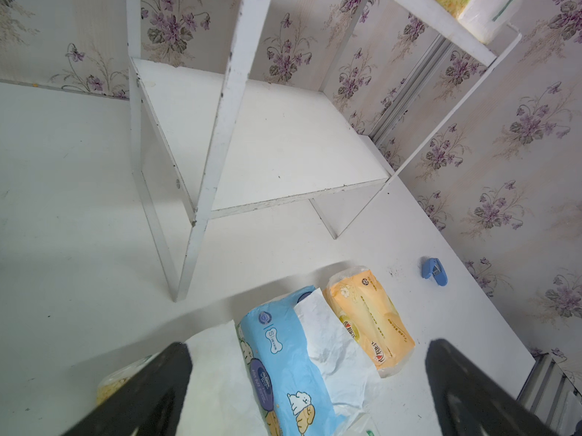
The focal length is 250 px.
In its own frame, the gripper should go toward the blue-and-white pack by 1 inch left and 7 inches down.
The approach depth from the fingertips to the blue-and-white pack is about 3 inches.
